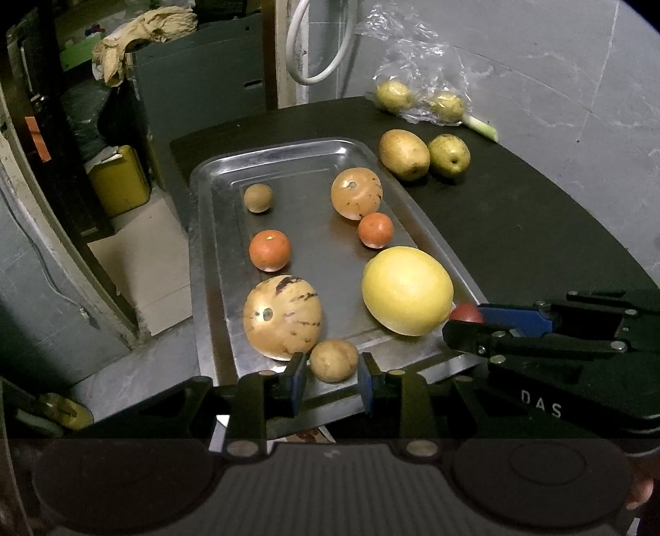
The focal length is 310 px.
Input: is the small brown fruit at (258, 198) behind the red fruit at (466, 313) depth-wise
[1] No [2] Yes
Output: [2]
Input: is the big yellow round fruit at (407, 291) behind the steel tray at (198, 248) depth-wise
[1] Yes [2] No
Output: [2]
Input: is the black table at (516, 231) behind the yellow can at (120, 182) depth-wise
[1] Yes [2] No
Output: [2]
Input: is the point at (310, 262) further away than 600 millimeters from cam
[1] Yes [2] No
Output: [2]
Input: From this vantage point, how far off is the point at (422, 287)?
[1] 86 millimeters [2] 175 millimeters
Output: [2]
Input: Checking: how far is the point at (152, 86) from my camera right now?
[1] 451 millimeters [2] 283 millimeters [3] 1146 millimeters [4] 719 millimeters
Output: [4]
